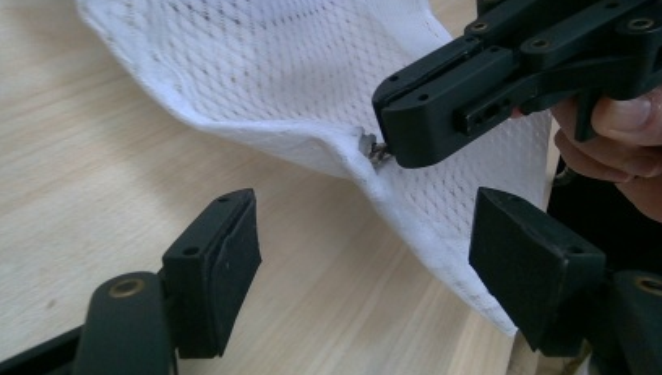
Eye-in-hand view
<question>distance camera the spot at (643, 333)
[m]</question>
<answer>0.050 m</answer>
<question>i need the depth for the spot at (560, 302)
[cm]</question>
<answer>6.5 cm</answer>
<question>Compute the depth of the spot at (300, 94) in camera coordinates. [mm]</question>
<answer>177 mm</answer>
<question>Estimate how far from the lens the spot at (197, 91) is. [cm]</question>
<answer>14.4 cm</answer>
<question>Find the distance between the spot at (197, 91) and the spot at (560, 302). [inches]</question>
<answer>5.5 in</answer>
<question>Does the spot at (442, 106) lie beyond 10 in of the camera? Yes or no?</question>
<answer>no</answer>
